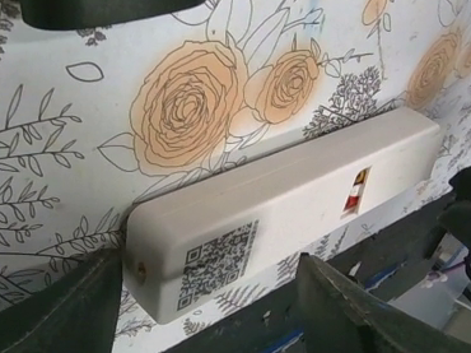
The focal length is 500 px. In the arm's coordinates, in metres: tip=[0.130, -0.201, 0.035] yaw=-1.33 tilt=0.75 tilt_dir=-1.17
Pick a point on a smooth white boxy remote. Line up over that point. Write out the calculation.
Smooth white boxy remote: pixel (204, 236)
Spot straight below the gripper: (208, 262)
Gap right in the picture ≈ -0.003 m
Gap up in the picture ≈ 0.014 m
Picture right, in the arm's axes = (cos(yaw), sin(yaw)) = (cos(-1.33), sin(-1.33)) = (0.238, -0.971)
Picture up, in the arm's axes = (-sin(yaw), cos(yaw)) = (0.971, 0.238)
Move = gap right · picture right + gap up · picture up = -0.003 · (0.238, -0.971) + 0.014 · (0.971, 0.238) = (0.013, 0.006) m
Goal = tip + move = (0.130, -0.201) + (0.013, 0.006) = (0.143, -0.195) m
Length of the move = √(0.013² + 0.006²) = 0.014 m
Lined up before the move (within 0.02 m)? 0.014 < 0.02, so yes
